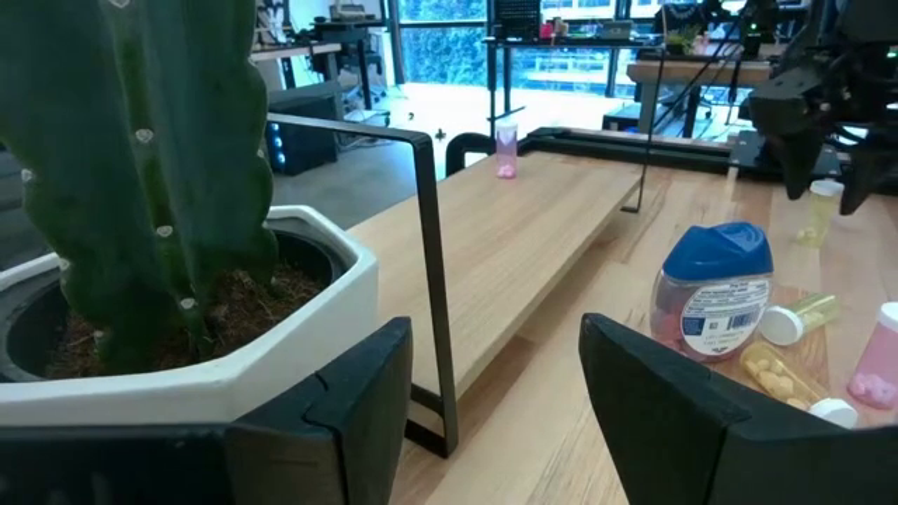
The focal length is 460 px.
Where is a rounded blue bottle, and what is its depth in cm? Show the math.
Pixel: (714, 286)
Endpoints: (664, 261), (763, 310)
Size in pixels = √((763 - 664)² + (310 - 261)²) = 110 px
Actual size ≈ 7.2 cm
Distance = focal length · actual size / size in pixels = 460 · 7.2 / 110 = 30.1 cm
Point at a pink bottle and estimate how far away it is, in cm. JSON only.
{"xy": [507, 147], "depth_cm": 52.9}
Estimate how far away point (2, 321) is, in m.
0.151
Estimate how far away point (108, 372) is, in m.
0.150
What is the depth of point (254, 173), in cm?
15.6
